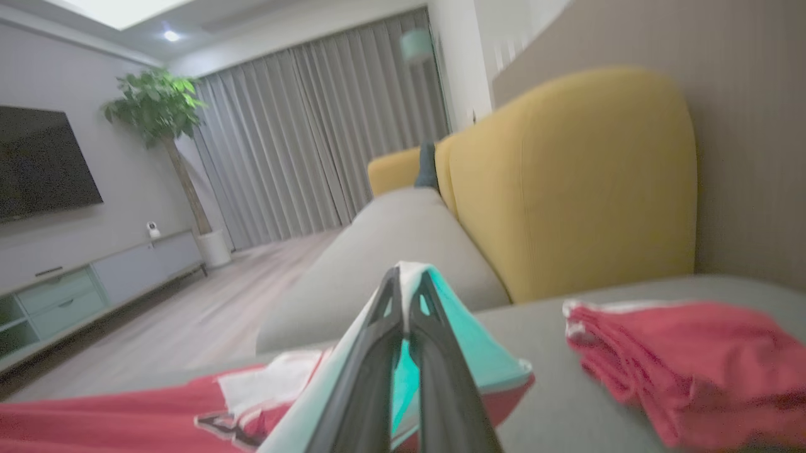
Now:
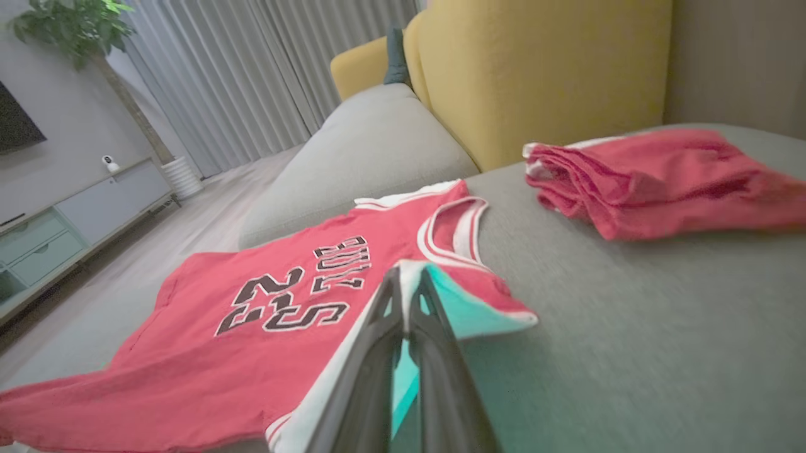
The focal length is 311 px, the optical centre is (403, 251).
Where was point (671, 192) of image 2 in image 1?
[734, 398]
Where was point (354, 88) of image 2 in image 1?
[386, 186]
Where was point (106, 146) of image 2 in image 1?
[154, 213]
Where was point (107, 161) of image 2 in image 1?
[151, 227]
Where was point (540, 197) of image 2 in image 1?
[584, 365]
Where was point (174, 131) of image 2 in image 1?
[218, 206]
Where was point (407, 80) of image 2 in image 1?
[435, 186]
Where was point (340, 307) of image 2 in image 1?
out of view
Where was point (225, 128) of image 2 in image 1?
[264, 208]
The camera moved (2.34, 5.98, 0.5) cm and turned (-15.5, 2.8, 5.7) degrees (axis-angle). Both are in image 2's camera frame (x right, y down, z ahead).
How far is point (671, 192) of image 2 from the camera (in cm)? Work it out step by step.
Match in image 1: (734, 398)
Lens distortion: too large to triangulate
Estimated depth ≈ 20.7 cm
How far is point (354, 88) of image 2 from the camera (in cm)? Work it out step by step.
Match in image 1: (386, 186)
Lens distortion: small
Without the rotation = (386, 186) rotated by (15.5, -2.8, -5.7) degrees = (357, 93)
Disparity in y = 93 - 88 = 5 px, too small to triangulate
Estimated depth ≈ 262.0 cm
